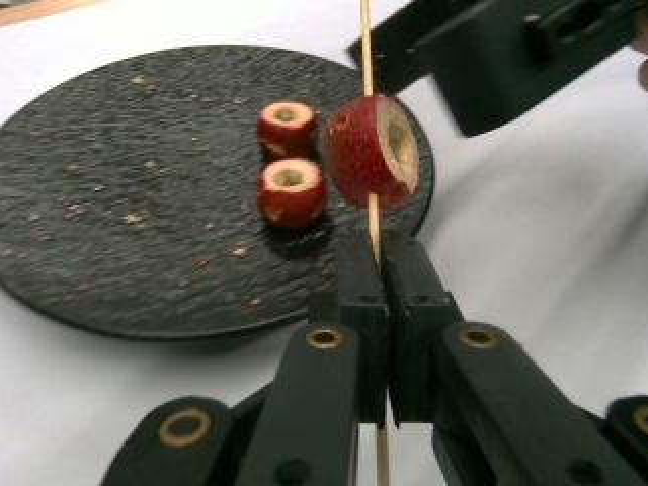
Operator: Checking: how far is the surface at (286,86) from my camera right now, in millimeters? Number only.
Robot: 264
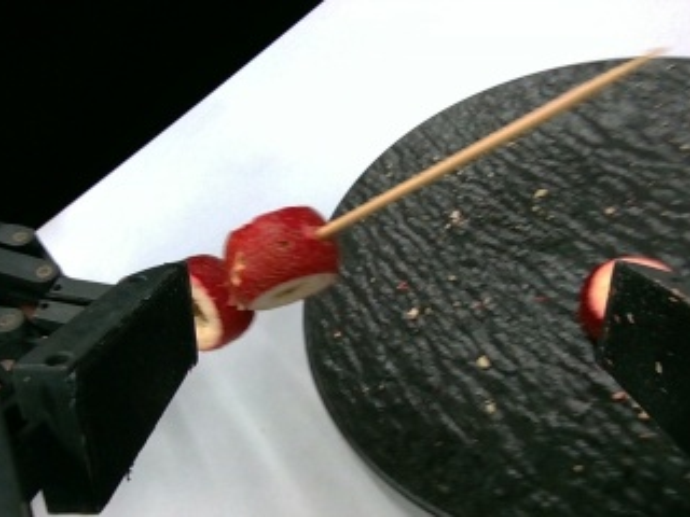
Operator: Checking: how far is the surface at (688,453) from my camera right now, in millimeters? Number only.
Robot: 74
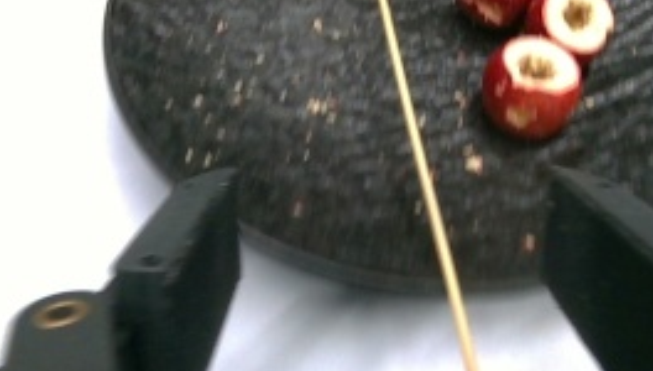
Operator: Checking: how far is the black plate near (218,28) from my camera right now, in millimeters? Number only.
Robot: 184
